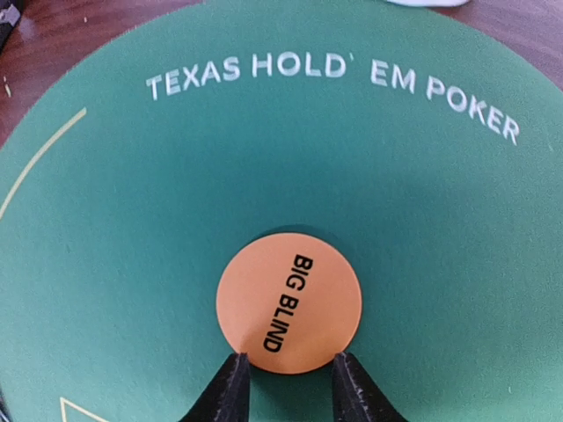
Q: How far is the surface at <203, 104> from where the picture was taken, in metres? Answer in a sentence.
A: The depth at the surface at <203, 104> is 0.112 m.
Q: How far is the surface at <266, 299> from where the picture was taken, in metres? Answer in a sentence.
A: The depth at the surface at <266, 299> is 0.095 m.
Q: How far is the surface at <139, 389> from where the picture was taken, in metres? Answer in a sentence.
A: The depth at the surface at <139, 389> is 0.097 m.
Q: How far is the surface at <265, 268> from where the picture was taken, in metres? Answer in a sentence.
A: The depth at the surface at <265, 268> is 0.096 m.
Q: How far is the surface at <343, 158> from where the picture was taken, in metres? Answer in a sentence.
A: The depth at the surface at <343, 158> is 0.104 m.
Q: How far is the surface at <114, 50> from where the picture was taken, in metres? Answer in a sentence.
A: The depth at the surface at <114, 50> is 0.123 m.
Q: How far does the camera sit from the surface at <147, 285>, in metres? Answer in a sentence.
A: The estimated depth of the surface at <147, 285> from the camera is 0.103 m.
